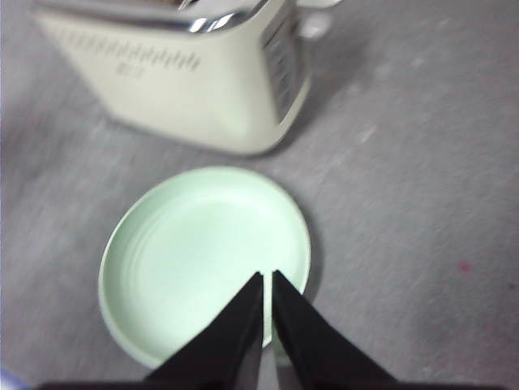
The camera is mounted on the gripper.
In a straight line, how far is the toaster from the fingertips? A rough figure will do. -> Approximately 23 centimetres
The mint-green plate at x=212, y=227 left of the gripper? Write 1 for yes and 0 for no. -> 1
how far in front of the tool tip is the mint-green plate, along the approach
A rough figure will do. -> Approximately 24 centimetres
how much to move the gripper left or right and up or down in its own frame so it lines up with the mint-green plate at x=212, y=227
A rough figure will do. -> Left 6 centimetres, then down 10 centimetres
